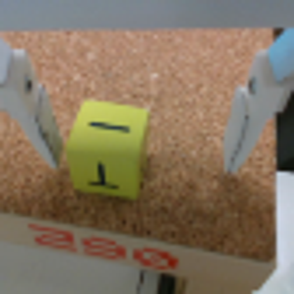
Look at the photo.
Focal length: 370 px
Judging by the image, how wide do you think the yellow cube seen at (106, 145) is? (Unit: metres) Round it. About 0.03 m.
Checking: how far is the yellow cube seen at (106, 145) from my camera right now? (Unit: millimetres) About 162 mm.
